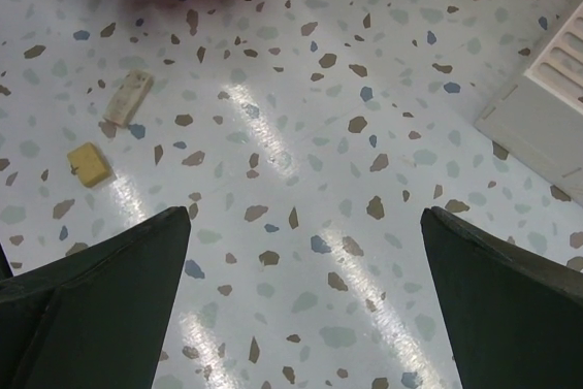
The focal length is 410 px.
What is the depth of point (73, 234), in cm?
33.1
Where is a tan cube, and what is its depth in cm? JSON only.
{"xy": [89, 166], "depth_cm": 33.7}
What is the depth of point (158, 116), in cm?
36.6
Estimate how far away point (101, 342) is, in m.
0.088
